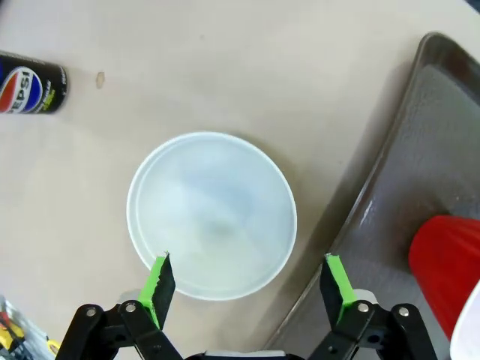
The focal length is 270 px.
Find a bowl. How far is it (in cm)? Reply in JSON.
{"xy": [211, 214], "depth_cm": 21.8}
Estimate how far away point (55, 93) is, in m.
0.19
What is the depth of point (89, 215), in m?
0.23
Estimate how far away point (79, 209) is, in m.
0.23
